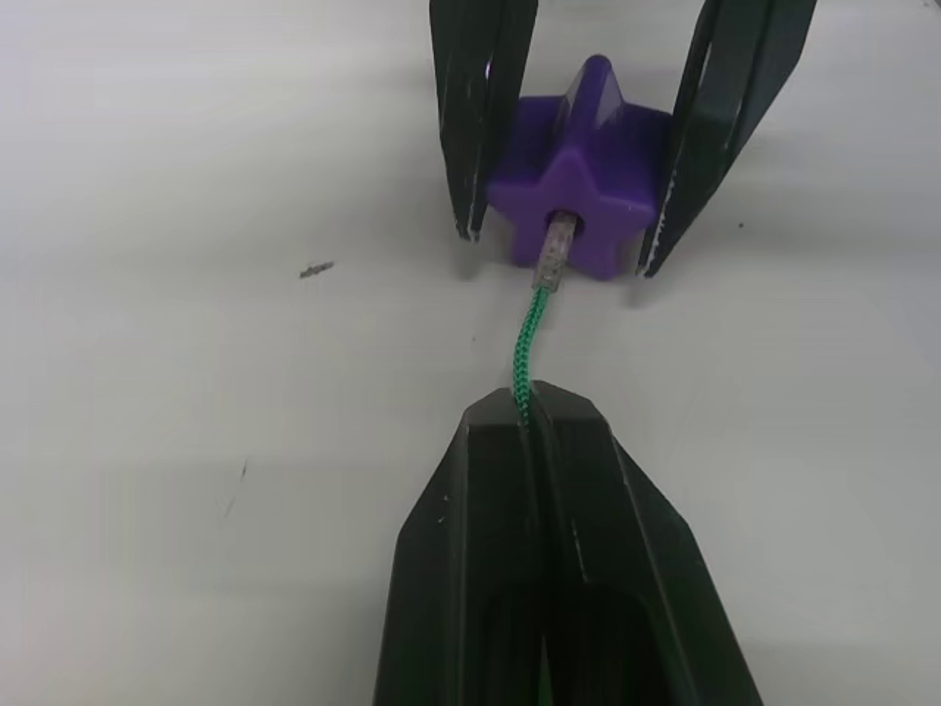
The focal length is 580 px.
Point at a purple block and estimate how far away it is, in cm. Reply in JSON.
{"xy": [577, 172], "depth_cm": 10.3}
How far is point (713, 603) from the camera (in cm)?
5.9
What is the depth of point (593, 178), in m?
0.10
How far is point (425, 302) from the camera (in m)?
0.13
